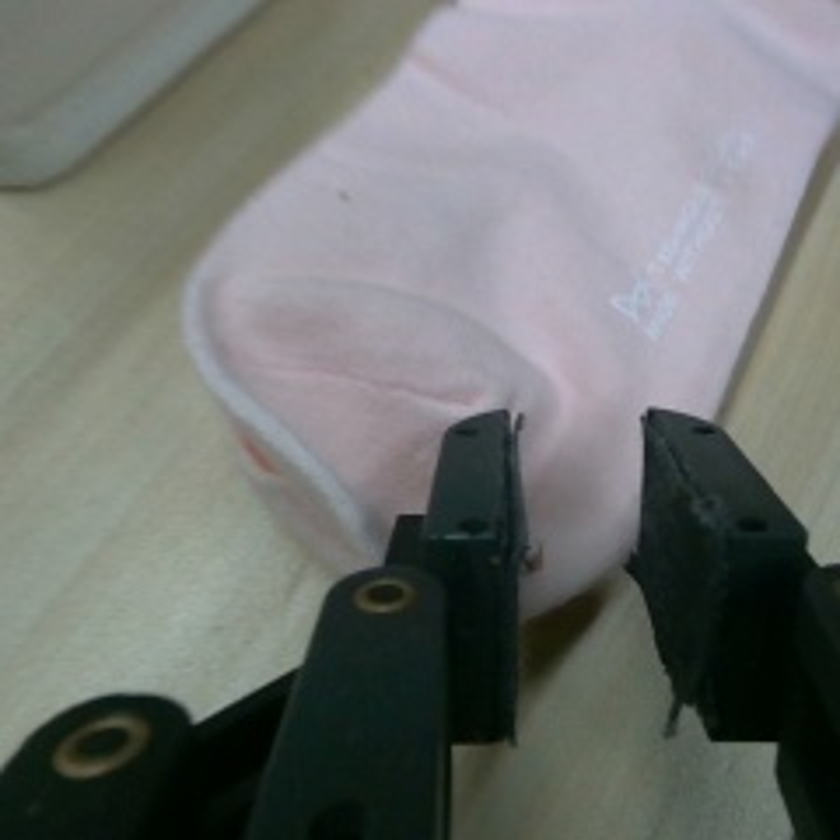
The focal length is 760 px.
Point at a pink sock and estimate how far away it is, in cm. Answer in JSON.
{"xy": [505, 253], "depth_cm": 12.1}
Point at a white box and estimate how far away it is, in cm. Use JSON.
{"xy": [1, 82], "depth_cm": 11.9}
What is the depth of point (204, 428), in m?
0.123
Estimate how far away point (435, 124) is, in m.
0.144
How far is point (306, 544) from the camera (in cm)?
11.4
